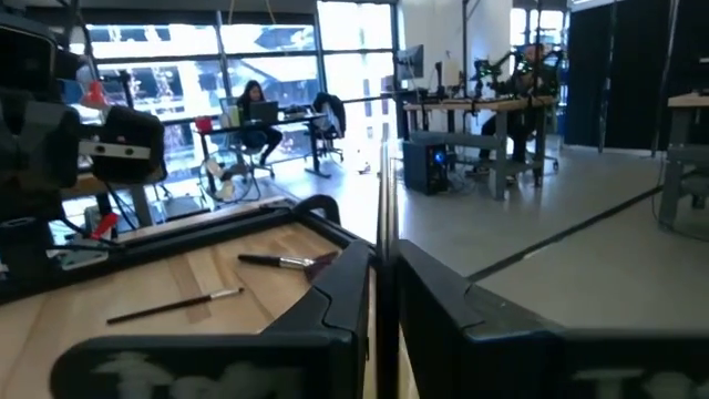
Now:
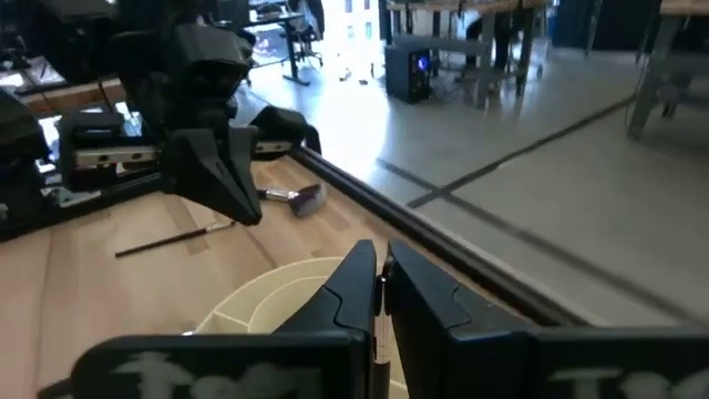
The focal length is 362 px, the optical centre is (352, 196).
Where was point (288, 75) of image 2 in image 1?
[310, 169]
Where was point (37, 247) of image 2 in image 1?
[27, 312]
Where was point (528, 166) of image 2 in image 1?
[556, 257]
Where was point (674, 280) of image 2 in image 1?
out of view
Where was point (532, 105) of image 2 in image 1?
[552, 196]
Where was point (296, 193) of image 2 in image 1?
[312, 261]
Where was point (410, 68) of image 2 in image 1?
[427, 161]
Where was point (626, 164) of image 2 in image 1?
[664, 255]
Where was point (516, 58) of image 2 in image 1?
[531, 151]
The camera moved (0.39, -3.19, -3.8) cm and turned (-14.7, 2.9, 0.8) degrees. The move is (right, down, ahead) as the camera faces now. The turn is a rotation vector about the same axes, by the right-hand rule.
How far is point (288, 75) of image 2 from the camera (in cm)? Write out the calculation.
Match in image 1: (310, 169)
Lens distortion: small
Without the rotation = (310, 169) rotated by (14.7, -2.9, -0.8) degrees = (287, 72)
Disparity in y = 72 - 75 = -3 px, too small to triangulate
Depth by eye ~ 479.3 cm
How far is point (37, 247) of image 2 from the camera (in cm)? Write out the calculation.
Match in image 1: (27, 312)
Lens distortion: small
Without the rotation = (27, 312) rotated by (14.7, -2.9, -0.8) degrees = (11, 223)
Disparity in x = 11 - 37 = -26 px
Pixels from centre = 11 - 352 = -341 px
Depth = (focal length * move right - pixels from centre * move ahead) / disparity = (362 * 0.39 - (-341) * (-3.8)) / (-26) = (141.18 - 1295.8) / (-26) = -1154.62 / (-26) = 44.4 cm
